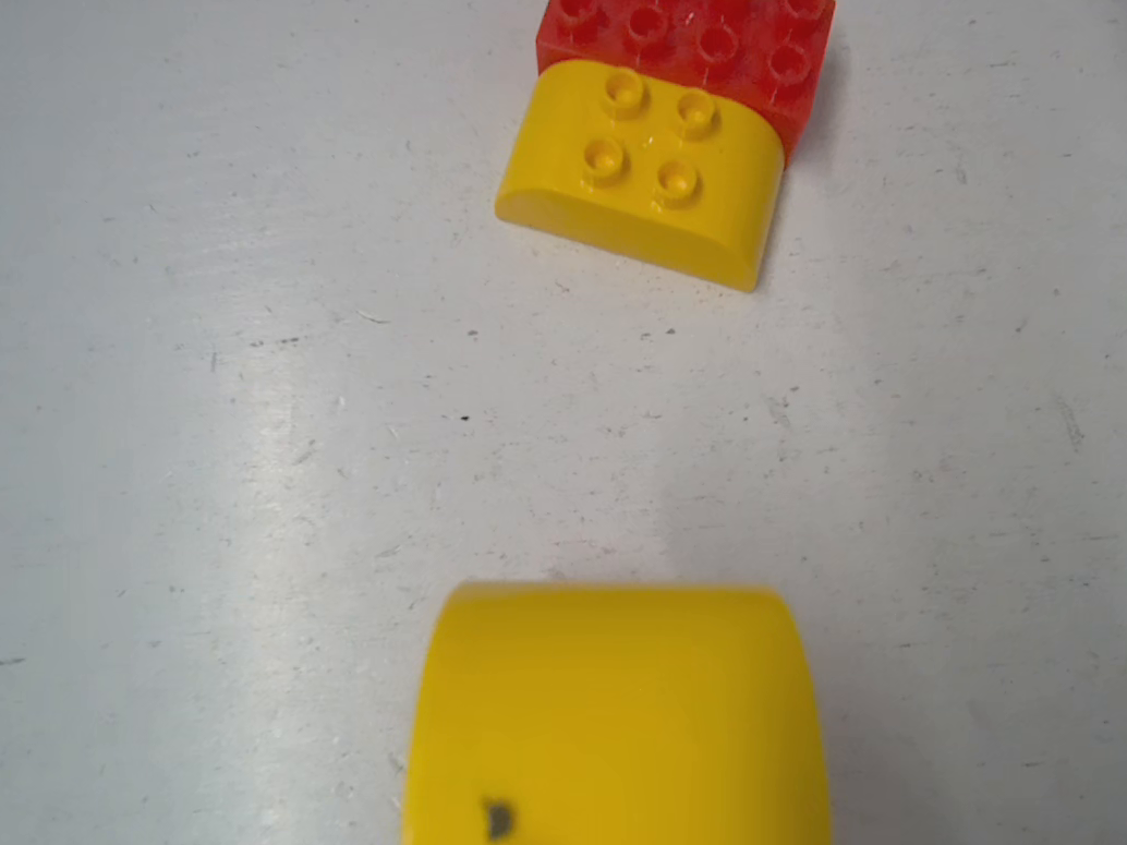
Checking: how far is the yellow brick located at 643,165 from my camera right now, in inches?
~6.3 inches

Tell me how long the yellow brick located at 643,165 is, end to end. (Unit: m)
~0.059 metres

